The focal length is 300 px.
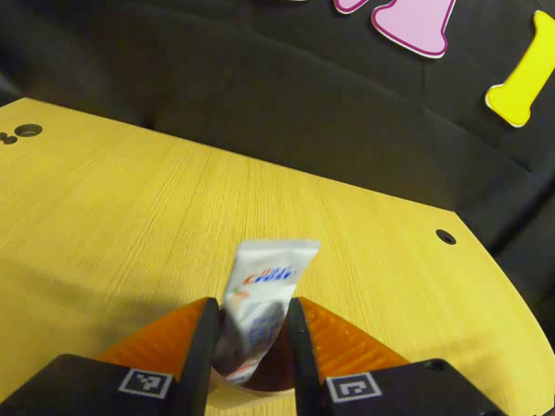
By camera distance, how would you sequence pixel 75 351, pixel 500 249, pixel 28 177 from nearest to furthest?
pixel 75 351
pixel 28 177
pixel 500 249

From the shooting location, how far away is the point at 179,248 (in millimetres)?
315

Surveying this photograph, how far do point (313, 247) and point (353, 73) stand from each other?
386 mm

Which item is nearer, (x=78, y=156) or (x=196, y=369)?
(x=196, y=369)

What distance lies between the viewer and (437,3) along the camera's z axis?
29.5cm

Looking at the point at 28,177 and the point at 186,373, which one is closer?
the point at 186,373

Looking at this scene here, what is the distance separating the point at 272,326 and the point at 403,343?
253mm

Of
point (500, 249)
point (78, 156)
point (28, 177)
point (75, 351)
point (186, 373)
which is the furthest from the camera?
point (500, 249)

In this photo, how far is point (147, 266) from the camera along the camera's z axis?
27.9cm

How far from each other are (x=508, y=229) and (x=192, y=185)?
0.863 meters

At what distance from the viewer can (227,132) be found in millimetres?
502

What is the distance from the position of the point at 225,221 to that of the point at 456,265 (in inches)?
16.69

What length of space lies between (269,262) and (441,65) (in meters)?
0.469

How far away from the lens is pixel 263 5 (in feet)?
1.055

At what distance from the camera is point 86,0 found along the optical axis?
280 millimetres

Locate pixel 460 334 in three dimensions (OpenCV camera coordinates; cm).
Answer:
(26.2, 21.4, 32.7)

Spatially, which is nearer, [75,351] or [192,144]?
[75,351]

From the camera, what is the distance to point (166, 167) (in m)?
0.428

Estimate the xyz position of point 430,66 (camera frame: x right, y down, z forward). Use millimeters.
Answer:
(255, -250, 382)

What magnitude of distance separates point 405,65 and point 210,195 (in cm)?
38.2

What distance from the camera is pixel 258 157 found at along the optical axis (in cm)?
54.6

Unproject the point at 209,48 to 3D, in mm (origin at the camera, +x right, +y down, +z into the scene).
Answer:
(-101, -271, 376)

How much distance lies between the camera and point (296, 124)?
48.7 centimetres
